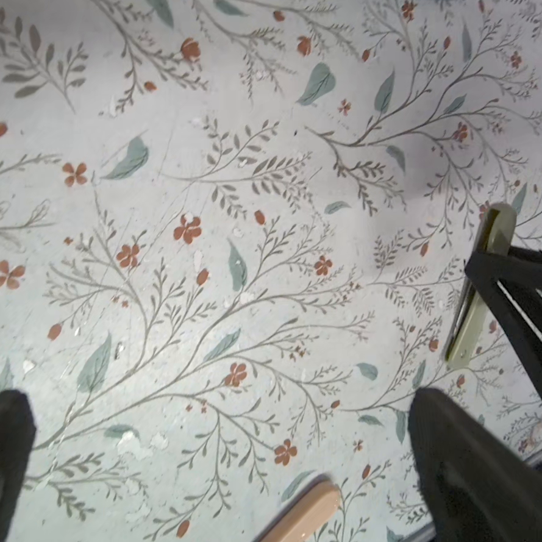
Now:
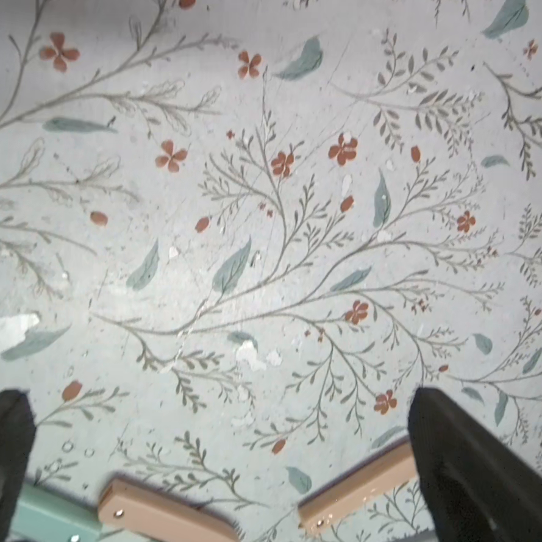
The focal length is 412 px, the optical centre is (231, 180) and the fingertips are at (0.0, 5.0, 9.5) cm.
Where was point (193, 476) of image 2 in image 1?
out of view
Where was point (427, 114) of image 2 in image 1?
[262, 181]
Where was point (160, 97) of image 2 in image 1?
out of view
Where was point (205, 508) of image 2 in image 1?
out of view
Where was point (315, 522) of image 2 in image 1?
out of view
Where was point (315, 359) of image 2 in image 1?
[203, 431]
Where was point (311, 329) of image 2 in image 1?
[192, 403]
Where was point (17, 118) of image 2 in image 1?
out of view
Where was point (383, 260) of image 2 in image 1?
[250, 319]
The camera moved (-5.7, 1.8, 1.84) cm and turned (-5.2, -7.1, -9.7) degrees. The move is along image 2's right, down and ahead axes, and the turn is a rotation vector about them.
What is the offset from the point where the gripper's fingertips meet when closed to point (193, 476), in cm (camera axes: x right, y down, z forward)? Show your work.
Match in image 1: out of view, so can't triangulate
Depth by eye: about 23.8 cm
Right of the camera: about -2.2 cm
Down from the camera: about 16.0 cm
From the fingertips = (right, down, depth) - fingertips = (-2.2, 16.0, 23.8) - (0.0, 5.0, 9.5) = (-2.2, 11.0, 14.3) cm
Between the fingers? no
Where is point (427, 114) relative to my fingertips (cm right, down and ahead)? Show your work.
Match in image 1: (262, 181)
Lens distortion: small
With the camera's turn undone = (262, 181) rotated by (5.2, 7.1, 9.7) degrees = (317, 153)
Disparity in x = 317 - 427 = -110 px
Pixels from centre = 317 - 231 = 86 px
Depth = (focal length * move right - pixels from centre * move ahead) / disparity = (412 * (-5.7) - 86 * 1.84) / (-110) = (-2348.4 - 158.24) / (-110) = -2506.64 / (-110) = 22.8 cm
Right of the camera: about 10.9 cm
Down from the camera: about -3.4 cm
From the fingertips = (right, down, depth) - fingertips = (10.9, -3.4, 22.8) - (0.0, 5.0, 9.5) = (10.9, -8.4, 13.3) cm
Between the fingers? no
